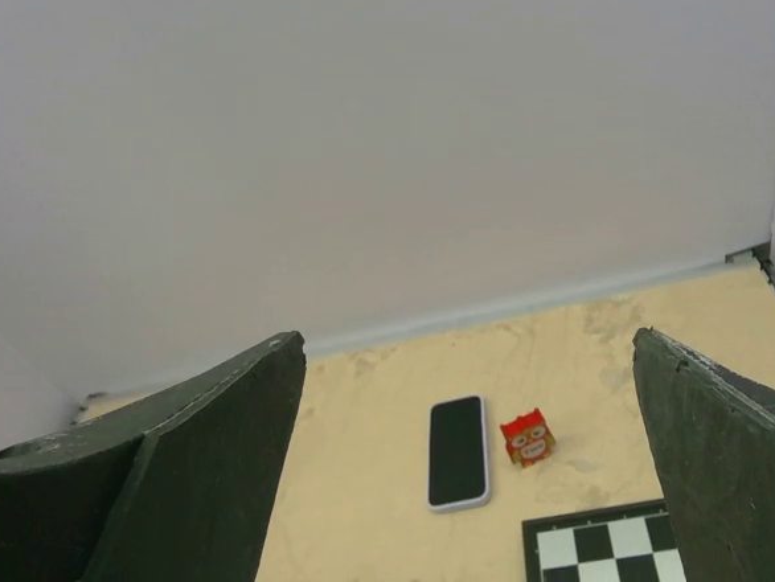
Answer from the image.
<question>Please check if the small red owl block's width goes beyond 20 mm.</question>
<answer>Yes</answer>
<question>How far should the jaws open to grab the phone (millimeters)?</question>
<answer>74 mm</answer>
